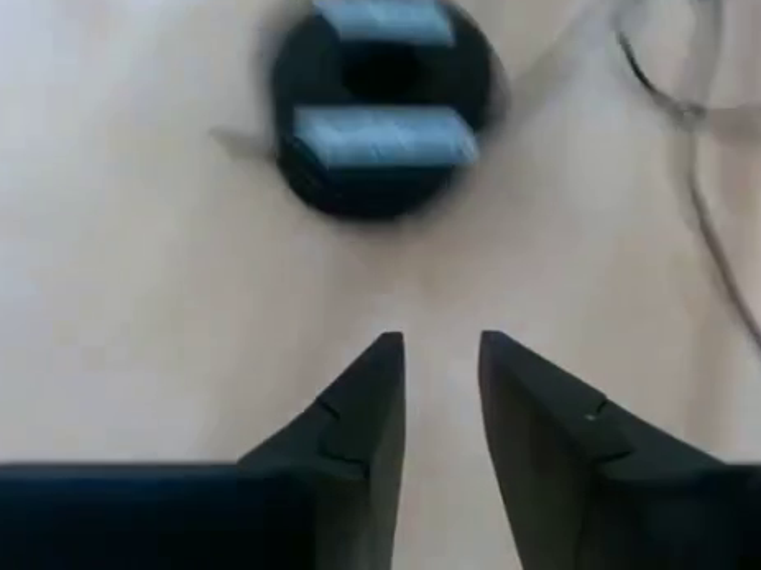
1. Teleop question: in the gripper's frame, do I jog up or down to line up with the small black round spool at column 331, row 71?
up
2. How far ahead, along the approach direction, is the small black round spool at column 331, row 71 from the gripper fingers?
roughly 60 mm
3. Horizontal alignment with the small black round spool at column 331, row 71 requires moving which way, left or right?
left
